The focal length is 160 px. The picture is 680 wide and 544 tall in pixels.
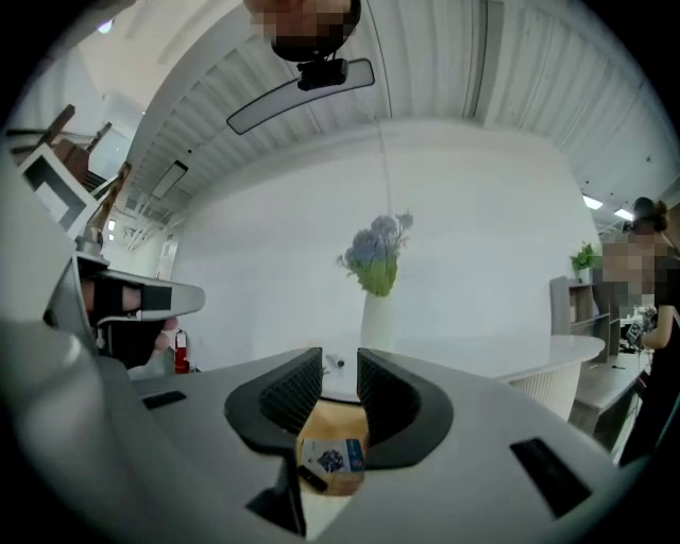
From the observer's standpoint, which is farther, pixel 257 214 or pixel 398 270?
pixel 257 214

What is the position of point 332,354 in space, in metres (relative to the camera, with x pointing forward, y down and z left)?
(0.860, 0.485, 0.049)

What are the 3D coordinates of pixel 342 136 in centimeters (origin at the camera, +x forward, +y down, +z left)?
(129.0, -129.5, -2.1)

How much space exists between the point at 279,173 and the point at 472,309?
6.180 feet

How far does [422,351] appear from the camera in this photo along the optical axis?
0.726 meters

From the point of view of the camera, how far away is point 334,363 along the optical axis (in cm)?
84.2

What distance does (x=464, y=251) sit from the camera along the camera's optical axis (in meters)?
0.772

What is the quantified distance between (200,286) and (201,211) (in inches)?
48.10

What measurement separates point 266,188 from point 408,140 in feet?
4.501

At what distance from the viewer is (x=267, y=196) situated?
4.487 feet

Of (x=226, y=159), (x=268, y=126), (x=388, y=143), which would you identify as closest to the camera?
(x=388, y=143)

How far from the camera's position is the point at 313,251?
3.468 feet

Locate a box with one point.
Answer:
(329, 459)

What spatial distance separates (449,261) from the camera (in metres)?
0.788

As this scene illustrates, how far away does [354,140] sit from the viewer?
122.6cm

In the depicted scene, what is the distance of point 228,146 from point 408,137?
199.2 cm

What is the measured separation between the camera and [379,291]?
32.0 cm

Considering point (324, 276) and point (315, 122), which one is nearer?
point (324, 276)
